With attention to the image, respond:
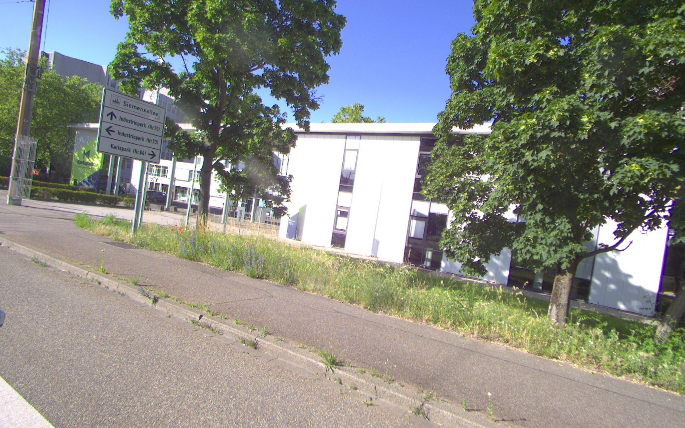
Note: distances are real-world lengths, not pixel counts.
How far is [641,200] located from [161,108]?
12.5 m

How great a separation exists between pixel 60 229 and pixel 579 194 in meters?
14.9

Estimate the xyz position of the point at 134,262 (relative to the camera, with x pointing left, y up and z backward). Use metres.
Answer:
(4.46, -1.00, -7.65)

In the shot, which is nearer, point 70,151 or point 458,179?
point 458,179

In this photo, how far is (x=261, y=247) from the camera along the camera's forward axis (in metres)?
8.71

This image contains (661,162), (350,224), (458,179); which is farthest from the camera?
(350,224)

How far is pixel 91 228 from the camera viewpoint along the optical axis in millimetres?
12452

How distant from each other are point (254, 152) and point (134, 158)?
199 inches

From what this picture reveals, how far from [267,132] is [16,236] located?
769cm

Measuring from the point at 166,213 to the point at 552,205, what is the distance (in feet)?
113

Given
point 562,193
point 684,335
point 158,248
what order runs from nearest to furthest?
point 562,193
point 684,335
point 158,248

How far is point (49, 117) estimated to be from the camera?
155 feet

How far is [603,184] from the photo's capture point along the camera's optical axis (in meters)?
10.2

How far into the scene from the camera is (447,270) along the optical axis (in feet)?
67.7

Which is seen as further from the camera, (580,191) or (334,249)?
(334,249)

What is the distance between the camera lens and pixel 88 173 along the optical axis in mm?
45238

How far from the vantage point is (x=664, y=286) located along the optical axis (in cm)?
1816

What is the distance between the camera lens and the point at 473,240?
918cm

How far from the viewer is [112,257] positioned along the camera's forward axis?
798 centimetres

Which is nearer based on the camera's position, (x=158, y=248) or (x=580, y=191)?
(x=580, y=191)

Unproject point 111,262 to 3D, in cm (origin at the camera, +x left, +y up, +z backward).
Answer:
(477, -96, -735)

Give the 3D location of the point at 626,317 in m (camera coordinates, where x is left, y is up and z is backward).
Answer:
(-11.75, -4.13, -14.77)

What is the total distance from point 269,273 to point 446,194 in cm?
482
